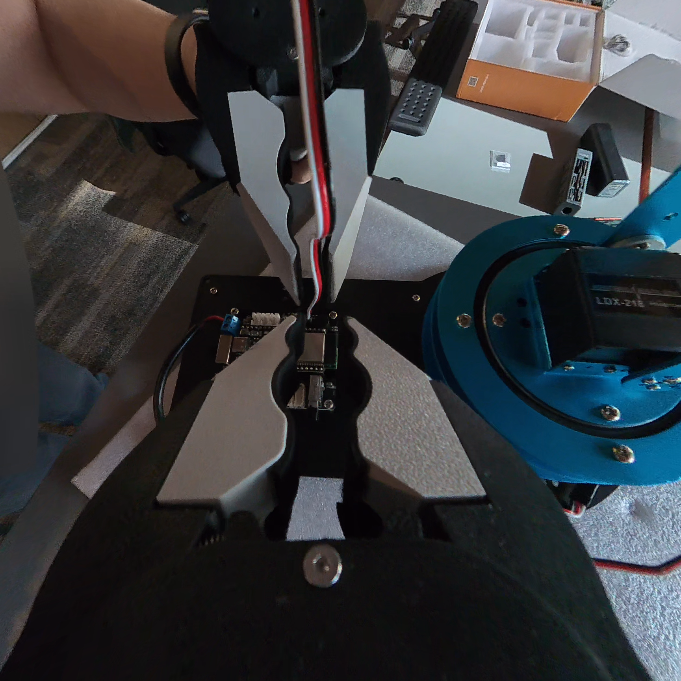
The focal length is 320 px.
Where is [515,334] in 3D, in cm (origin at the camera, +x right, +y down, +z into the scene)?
(7.3, -0.2, 13.6)

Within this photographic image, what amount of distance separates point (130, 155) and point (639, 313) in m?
2.297

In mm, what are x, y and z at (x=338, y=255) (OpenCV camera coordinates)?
(-1, -43, 161)

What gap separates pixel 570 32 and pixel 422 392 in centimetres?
123.4

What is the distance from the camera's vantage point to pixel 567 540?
58mm

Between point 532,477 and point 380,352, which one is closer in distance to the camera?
point 532,477

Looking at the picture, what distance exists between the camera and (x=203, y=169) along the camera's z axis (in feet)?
3.554

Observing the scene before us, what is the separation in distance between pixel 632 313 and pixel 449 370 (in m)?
0.061

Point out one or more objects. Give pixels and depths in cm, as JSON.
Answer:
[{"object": "bare forearm", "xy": [72, 57], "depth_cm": 23.2}]

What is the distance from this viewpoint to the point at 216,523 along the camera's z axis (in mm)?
61

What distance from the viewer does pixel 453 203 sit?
27.0cm

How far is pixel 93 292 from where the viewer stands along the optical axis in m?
1.404

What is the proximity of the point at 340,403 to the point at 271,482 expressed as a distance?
125mm

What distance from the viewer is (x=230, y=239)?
0.251 m

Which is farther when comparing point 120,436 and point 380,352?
point 120,436

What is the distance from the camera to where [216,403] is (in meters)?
0.085

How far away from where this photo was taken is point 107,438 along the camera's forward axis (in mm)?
191

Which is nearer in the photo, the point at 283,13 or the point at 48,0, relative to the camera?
the point at 283,13
